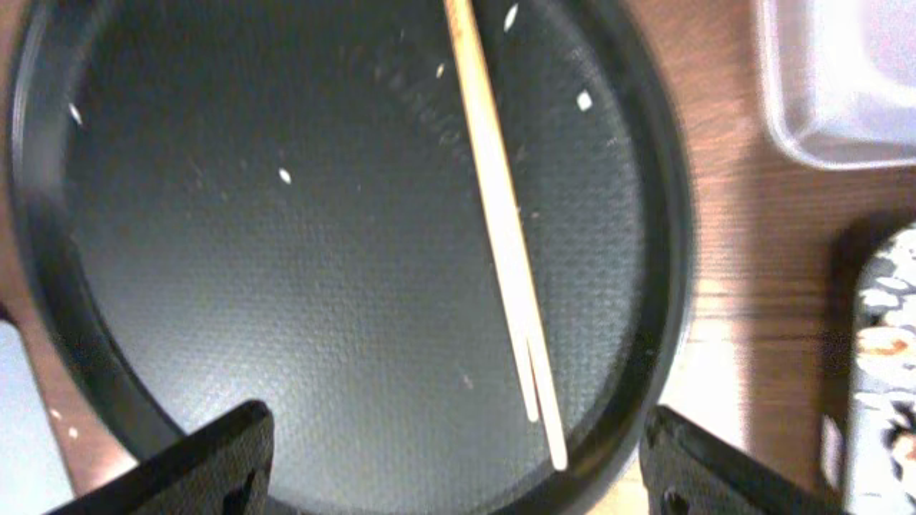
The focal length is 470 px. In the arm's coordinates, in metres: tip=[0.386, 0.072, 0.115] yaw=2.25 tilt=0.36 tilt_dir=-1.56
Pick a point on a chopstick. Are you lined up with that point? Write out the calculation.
Chopstick: pixel (494, 178)
Going straight down, the gripper lands at: (529, 284)
Error right in the picture: about -0.016 m
Error up in the picture: about 0.045 m
Picture right, in the arm's axes = (cos(yaw), sin(yaw)) = (cos(2.25), sin(2.25)) = (-0.628, 0.778)
Picture up, in the arm's axes = (-sin(yaw), cos(yaw)) = (-0.778, -0.628)
Move = error right * picture right + error up * picture up = -0.016 * (-0.628, 0.778) + 0.045 * (-0.778, -0.628) = (-0.025, -0.041) m
New position = tip + move = (0.386, 0.072) + (-0.025, -0.041) = (0.361, 0.031) m
Distance to move = sqrt((-0.025)^2 + (-0.041)^2) = 0.048 m
Lined up (within 0.02 m)? 0.048 >= 0.02, so no
